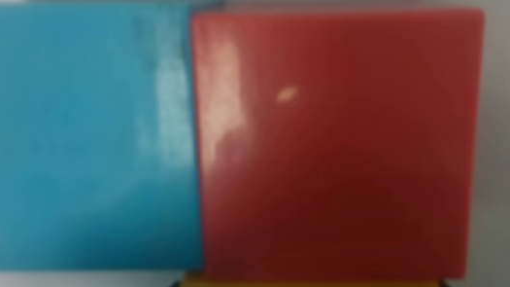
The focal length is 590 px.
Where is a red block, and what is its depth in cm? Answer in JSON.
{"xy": [337, 116], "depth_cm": 9.9}
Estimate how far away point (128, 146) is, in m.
0.101
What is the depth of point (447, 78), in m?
0.096
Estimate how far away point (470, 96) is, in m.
0.095
